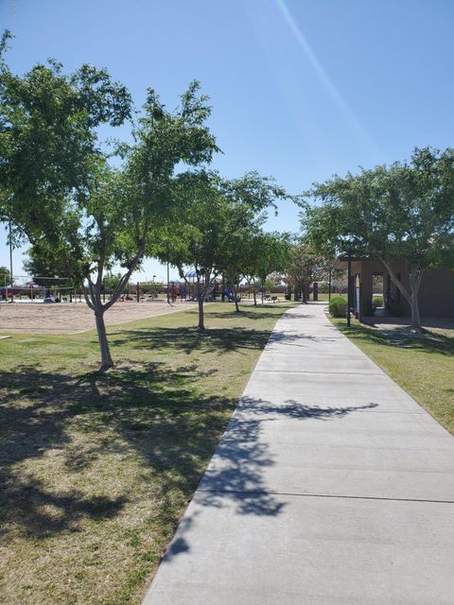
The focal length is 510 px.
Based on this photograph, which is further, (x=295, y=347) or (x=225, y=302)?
(x=225, y=302)

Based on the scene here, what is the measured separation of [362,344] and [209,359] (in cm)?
510

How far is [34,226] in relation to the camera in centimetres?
992

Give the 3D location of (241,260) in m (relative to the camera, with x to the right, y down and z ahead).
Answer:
(0.63, -1.82, 22.25)

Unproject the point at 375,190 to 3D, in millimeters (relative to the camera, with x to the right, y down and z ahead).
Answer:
(5489, -4130, 18969)

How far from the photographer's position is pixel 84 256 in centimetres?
1113

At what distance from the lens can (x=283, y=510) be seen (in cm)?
414

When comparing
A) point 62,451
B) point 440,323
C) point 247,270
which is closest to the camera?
point 62,451

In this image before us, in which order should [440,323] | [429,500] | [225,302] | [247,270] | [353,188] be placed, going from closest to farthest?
[429,500] < [353,188] < [440,323] < [247,270] < [225,302]

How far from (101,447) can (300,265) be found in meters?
49.3

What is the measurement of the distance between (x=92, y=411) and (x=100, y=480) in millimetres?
2824

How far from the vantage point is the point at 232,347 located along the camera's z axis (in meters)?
15.2

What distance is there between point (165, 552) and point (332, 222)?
17298 millimetres

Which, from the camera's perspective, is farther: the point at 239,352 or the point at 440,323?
the point at 440,323

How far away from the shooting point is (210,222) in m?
18.4

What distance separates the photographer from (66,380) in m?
9.90

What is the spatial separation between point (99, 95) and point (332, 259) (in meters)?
16.1

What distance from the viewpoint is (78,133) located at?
9.41 metres

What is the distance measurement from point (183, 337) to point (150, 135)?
9612mm

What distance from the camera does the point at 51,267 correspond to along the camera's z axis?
12812 mm

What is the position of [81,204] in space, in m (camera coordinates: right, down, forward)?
(-2.77, -1.87, 9.81)

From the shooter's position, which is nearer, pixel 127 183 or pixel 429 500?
pixel 429 500

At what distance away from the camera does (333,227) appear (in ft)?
64.3
